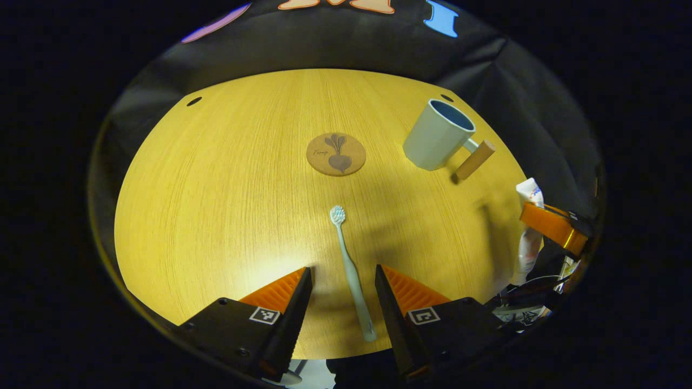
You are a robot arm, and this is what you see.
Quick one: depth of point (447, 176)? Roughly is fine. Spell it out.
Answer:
Ten inches
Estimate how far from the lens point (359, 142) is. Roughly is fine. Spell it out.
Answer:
Nine inches
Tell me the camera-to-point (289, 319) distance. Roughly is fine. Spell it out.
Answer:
Three inches
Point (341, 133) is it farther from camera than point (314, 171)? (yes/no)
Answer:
Yes
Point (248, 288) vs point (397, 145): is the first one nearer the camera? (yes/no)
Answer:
Yes
